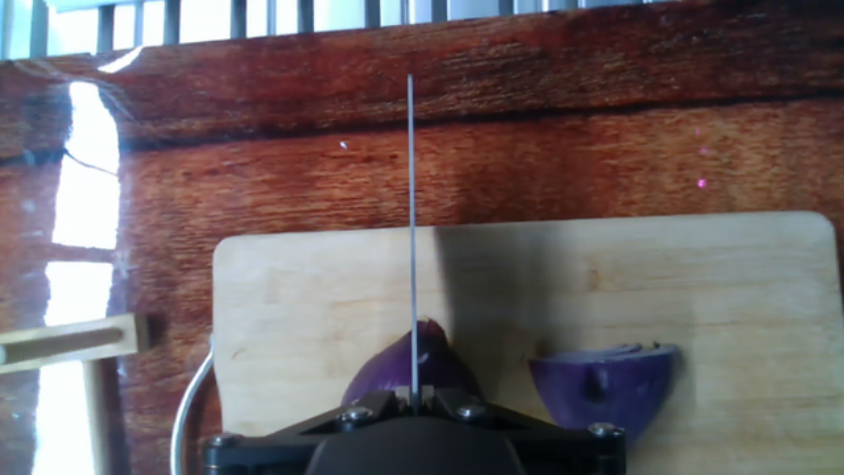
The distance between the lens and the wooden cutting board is 31.7 cm.
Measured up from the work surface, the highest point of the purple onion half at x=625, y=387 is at 4.9 cm.
